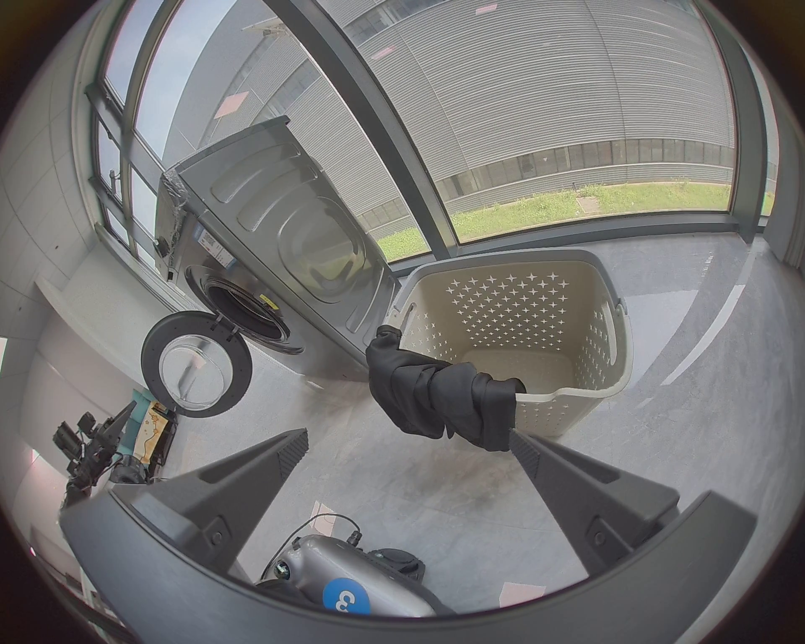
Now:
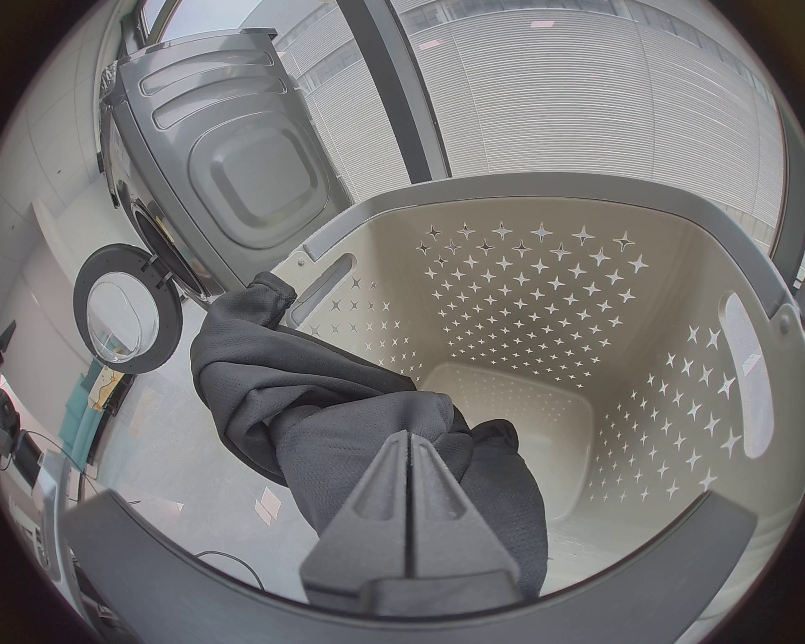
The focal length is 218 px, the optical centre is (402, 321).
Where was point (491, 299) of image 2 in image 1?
[492, 310]
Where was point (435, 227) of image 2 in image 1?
[456, 280]
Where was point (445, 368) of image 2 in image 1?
[471, 354]
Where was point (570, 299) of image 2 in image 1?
[534, 304]
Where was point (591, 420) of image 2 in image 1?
[570, 369]
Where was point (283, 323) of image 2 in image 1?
[397, 347]
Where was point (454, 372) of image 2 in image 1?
[478, 355]
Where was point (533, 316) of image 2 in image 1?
[517, 315]
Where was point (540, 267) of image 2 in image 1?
[514, 292]
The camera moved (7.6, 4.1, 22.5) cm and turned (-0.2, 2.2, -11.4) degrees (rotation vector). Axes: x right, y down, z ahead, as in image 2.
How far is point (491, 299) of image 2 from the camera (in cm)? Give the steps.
In image 1: (492, 310)
Lens distortion: small
Without the rotation = (492, 310) rotated by (0.2, -2.2, 11.4) degrees = (483, 326)
Shift in y = 326 - 299 = 27 px
Pixels from centre = 326 - 321 = 5 px
Depth = (focal length * move down - pixels from centre * move ahead) / shift = (218 * 4.1 - 5 * 22.5) / 27 = (893.8 - 112.5) / 27 = 781.3 / 27 = 28.9 cm
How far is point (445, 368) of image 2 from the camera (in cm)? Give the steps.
In image 1: (471, 354)
Lens distortion: small
Without the rotation = (471, 354) rotated by (0.2, -2.2, 11.4) degrees = (454, 365)
Shift in x = 454 - 445 = 9 px, too small to triangulate
Estimated depth ~ 45.2 cm
